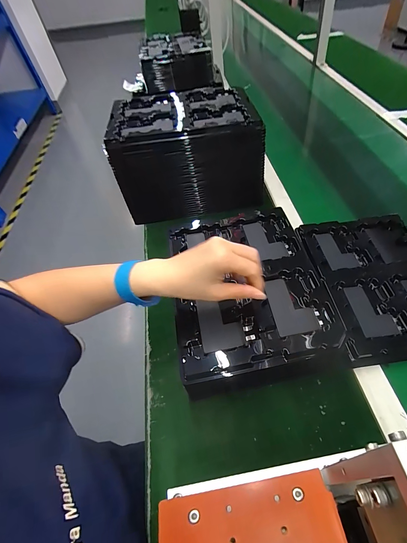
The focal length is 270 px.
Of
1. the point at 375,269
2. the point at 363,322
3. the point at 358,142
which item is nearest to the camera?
the point at 363,322

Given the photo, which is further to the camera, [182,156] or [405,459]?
[182,156]

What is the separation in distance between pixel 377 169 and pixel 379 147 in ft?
0.271

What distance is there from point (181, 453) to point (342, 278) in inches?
14.17

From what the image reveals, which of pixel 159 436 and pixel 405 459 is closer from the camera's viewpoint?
pixel 405 459

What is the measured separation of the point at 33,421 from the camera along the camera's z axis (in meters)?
0.216

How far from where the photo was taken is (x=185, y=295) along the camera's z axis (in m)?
0.314

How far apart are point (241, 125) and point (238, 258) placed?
33.6 centimetres

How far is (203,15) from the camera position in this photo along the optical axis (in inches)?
48.86

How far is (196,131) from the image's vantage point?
0.534 metres

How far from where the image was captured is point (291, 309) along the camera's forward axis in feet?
1.172

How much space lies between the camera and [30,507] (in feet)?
0.527

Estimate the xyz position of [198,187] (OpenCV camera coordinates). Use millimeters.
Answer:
(-3, -168, 606)

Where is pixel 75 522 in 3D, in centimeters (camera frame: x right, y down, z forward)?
(-8.4, 16.8, 16.6)

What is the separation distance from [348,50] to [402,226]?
3.945ft

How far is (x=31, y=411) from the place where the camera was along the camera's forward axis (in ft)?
0.733

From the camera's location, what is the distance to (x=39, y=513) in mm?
161

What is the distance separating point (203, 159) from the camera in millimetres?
569

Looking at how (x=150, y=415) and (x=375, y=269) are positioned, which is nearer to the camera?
(x=150, y=415)

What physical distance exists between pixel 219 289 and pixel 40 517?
0.234 meters

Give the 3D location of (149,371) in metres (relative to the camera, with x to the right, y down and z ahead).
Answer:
(-0.078, 0.156, 0.399)

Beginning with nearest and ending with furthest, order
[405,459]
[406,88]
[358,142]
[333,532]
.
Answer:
[405,459] < [333,532] < [358,142] < [406,88]

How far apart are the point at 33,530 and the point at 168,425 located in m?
0.202
